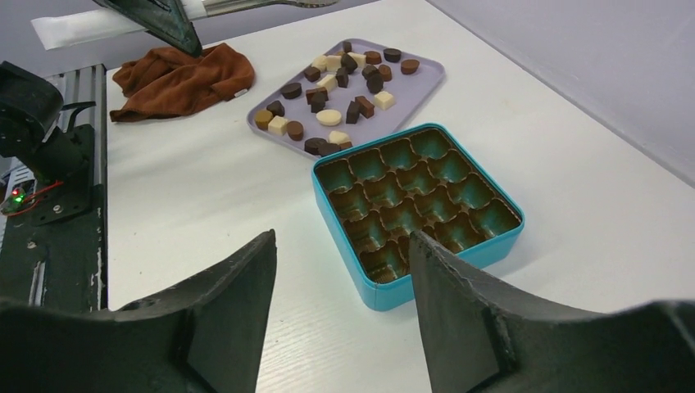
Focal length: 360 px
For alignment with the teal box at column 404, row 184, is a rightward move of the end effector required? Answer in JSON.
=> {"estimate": true}
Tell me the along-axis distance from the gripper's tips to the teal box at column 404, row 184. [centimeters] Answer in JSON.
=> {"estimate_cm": 20.7}
